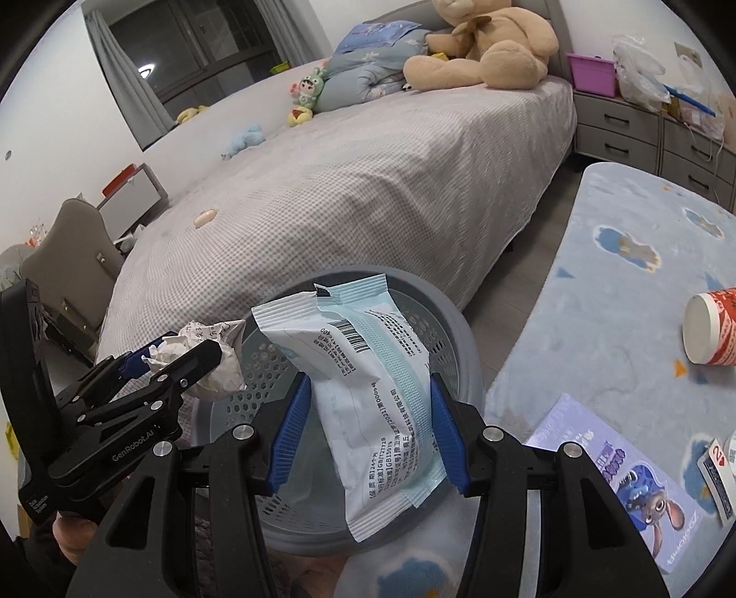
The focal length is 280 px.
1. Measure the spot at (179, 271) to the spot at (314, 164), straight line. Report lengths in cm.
~28.8 centimeters
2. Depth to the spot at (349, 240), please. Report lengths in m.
I'd estimate 0.379 meters.
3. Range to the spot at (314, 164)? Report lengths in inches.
Maybe 17.5 inches.
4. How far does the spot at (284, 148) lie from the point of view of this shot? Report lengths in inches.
29.1 inches or so.
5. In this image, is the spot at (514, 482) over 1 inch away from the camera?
yes
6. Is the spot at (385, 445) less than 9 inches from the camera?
yes
